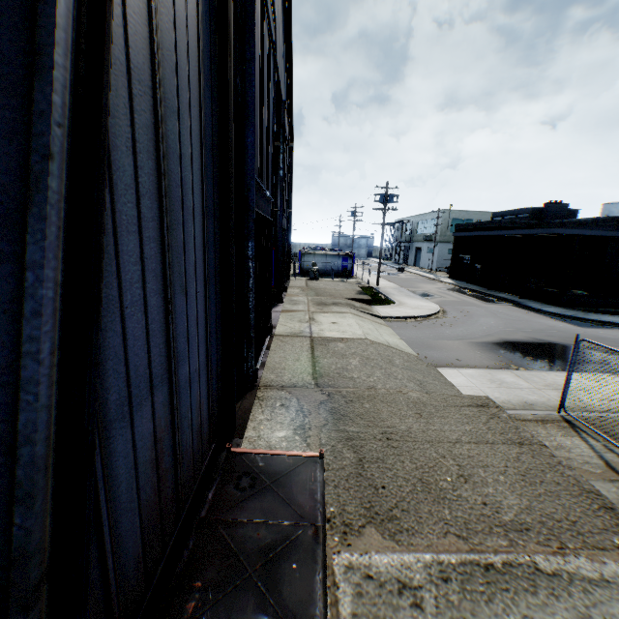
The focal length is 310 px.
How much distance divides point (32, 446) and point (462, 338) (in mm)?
16620

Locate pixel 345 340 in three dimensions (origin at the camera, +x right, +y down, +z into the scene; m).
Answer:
(1.40, 1.21, 11.95)

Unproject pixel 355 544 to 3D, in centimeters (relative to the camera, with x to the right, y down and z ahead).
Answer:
(58, 298, 393)

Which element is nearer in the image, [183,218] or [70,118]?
[70,118]

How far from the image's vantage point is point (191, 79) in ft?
11.6

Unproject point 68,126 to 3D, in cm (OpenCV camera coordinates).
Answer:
(-98, -75, 126)

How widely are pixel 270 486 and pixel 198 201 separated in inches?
137

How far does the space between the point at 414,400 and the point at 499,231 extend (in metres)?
28.6

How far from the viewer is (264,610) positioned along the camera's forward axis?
219 cm

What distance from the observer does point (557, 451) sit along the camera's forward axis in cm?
674

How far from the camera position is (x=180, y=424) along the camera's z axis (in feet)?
11.9

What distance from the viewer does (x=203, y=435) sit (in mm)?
4582

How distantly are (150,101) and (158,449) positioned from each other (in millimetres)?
3203

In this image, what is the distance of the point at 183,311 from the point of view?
11.8 feet

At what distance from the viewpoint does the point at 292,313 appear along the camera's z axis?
15.9 meters

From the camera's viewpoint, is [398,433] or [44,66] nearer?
[44,66]

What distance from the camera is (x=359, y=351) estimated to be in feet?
35.6

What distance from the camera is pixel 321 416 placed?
6.75 m

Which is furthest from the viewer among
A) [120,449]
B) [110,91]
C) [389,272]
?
[389,272]

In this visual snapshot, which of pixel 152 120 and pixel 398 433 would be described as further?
pixel 398 433

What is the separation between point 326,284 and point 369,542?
77.3 feet

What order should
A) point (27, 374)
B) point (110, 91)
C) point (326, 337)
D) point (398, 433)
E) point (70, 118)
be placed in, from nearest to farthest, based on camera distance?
point (27, 374)
point (70, 118)
point (110, 91)
point (398, 433)
point (326, 337)

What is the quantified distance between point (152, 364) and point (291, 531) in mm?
1982
